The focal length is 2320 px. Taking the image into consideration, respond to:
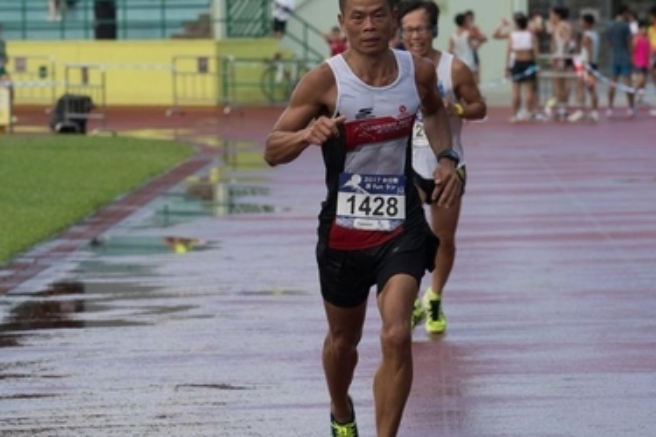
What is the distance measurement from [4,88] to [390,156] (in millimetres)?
27544

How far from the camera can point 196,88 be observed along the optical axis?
45.5m

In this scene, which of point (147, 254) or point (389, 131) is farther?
point (147, 254)

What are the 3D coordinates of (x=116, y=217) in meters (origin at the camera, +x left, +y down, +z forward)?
(1.95, -0.01, 21.41)

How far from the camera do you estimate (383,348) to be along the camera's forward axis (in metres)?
8.52

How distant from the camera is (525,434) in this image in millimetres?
9781

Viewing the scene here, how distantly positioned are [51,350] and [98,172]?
47.7 ft

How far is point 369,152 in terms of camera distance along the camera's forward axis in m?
8.70

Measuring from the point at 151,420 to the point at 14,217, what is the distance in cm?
1079

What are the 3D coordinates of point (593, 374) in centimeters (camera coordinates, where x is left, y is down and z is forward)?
(-131, 77, 1145)

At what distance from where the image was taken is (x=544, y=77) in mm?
48538

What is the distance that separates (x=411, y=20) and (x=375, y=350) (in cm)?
180

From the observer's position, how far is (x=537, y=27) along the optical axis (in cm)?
4260

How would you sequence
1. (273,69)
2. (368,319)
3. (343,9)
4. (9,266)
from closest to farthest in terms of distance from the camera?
(343,9) < (368,319) < (9,266) < (273,69)

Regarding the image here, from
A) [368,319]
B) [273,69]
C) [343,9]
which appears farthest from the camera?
[273,69]

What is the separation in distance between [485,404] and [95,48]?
36.6 meters

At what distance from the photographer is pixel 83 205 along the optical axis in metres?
22.4

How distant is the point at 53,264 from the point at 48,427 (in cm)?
713

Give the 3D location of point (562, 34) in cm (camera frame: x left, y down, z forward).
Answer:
(-411, -324, 4072)

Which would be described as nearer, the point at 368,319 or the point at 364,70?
the point at 364,70

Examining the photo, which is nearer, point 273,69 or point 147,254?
point 147,254

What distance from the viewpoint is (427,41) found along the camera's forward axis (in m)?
12.5

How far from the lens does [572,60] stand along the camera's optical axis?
40.6m
